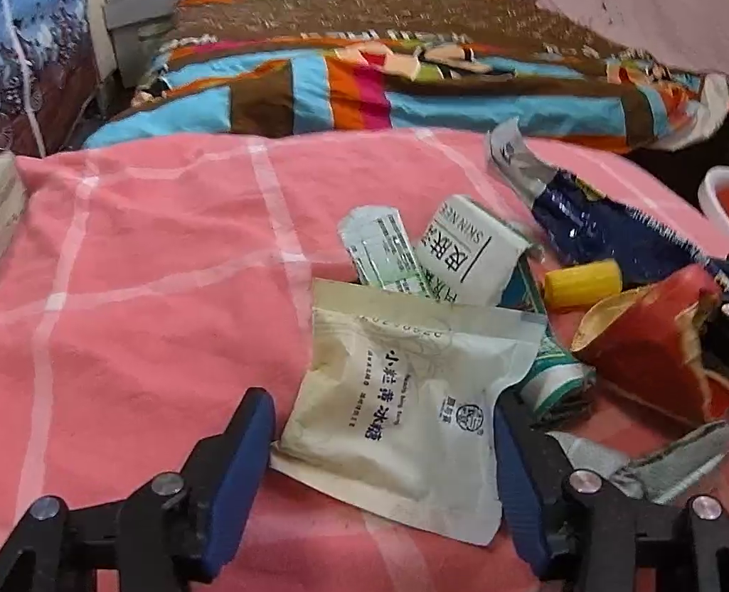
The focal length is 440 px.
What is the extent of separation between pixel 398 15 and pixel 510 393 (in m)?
1.231

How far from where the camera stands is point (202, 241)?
17.8 cm

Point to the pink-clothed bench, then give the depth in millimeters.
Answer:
(131, 278), 161 millimeters

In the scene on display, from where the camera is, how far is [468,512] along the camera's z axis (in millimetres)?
102

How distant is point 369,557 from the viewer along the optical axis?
96 millimetres

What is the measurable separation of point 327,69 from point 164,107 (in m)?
0.196

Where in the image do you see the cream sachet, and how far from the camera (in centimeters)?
(405, 406), 11.1 centimeters

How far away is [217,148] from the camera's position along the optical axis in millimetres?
236

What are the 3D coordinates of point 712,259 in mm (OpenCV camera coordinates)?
(146, -15, 141)

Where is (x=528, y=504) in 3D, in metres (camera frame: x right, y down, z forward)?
(0.032, 0.041, 0.074)

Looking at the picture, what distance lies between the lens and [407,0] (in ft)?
3.981

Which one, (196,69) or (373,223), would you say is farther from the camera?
(196,69)

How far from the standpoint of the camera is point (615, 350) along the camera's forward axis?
114 mm

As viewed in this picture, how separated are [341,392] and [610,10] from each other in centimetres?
166.0

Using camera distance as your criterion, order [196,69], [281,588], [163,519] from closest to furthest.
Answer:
[163,519] → [281,588] → [196,69]

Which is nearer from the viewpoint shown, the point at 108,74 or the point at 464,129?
the point at 464,129

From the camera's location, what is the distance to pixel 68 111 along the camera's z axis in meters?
1.018

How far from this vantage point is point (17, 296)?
0.497ft

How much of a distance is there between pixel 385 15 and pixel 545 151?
102.4 cm
